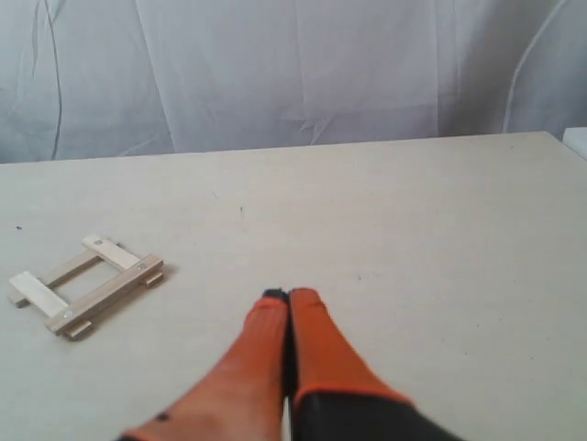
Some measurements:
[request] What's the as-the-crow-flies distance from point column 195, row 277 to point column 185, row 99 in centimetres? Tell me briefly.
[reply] Best guess: 44.1 centimetres.
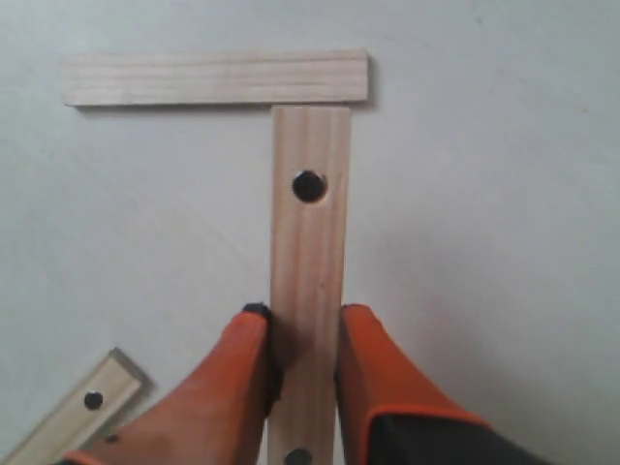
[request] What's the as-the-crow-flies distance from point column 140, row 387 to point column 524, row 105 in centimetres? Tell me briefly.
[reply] Best guess: 18.2 centimetres.
